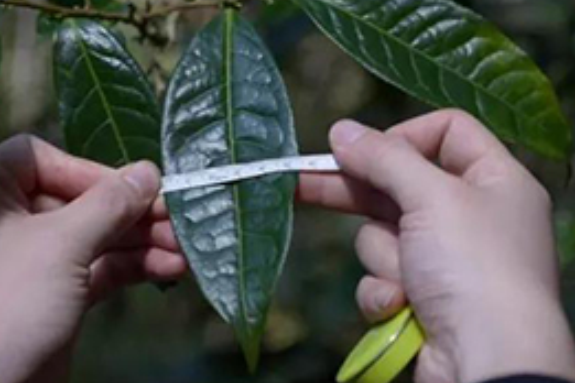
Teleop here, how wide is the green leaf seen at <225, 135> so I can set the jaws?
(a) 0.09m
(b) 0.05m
(b)
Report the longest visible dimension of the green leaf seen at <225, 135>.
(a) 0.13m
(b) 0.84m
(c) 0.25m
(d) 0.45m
(a)
